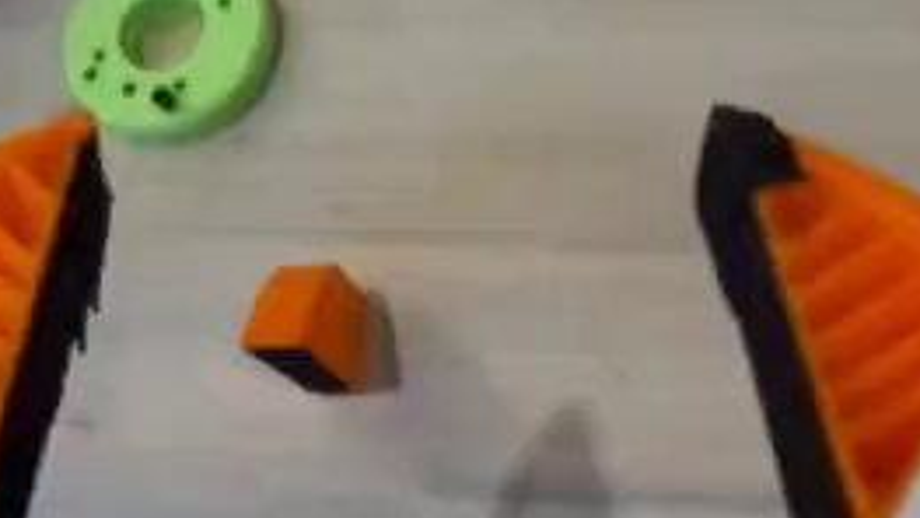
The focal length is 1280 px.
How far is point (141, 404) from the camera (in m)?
0.487
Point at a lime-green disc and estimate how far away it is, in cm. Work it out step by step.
Position in the image: (169, 26)
Opposite edges: (64, 38), (278, 38)
Size in pixels = 278 - 64 = 214 px
Real size ≈ 9.1 cm
Distance from the camera = focal length · real size / size in pixels = 1280 · 9.1 / 214 = 54.4 cm
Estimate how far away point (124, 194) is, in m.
0.522
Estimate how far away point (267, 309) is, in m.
0.406
